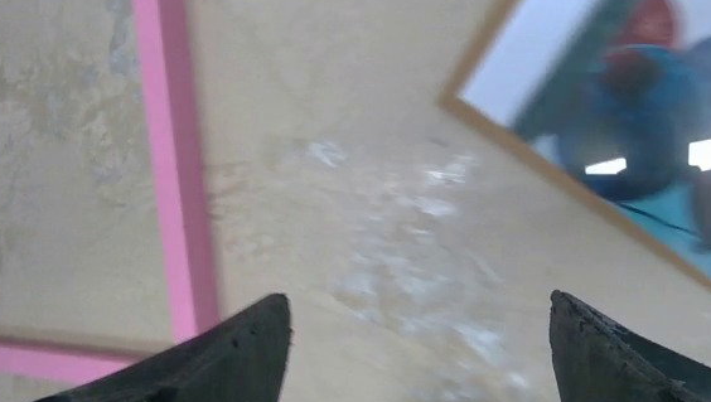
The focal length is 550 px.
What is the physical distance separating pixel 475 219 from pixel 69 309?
32.4 centimetres

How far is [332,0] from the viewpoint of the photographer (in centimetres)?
29.5

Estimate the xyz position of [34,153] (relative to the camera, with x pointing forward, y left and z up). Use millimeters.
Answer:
(428, 231, 35)

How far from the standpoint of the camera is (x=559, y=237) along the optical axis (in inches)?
9.86

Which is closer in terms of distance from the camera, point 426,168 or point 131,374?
point 131,374

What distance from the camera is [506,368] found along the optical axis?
0.27m

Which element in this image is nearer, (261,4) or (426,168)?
(426,168)

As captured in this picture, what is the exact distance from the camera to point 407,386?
0.30 meters

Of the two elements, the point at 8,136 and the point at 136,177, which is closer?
the point at 136,177

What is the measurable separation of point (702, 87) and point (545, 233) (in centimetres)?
9.3

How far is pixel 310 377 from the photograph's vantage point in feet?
1.09

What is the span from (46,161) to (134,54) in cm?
11.8

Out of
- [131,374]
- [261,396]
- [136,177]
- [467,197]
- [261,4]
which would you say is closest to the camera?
[131,374]

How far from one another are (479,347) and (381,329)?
5.7cm

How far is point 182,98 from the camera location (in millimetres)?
341

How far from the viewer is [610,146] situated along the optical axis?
0.762ft

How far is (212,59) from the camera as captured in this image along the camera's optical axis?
0.34m

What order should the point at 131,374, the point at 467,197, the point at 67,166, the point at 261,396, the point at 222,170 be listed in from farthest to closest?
the point at 67,166 → the point at 222,170 → the point at 467,197 → the point at 261,396 → the point at 131,374

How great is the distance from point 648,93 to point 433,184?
110 mm

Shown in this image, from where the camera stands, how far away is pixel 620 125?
0.752 ft

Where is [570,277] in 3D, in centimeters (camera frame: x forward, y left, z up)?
(25.0, -10.3, -3.7)

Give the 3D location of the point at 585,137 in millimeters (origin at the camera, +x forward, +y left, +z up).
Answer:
(237, -104, 29)

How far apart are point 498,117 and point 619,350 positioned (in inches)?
6.96
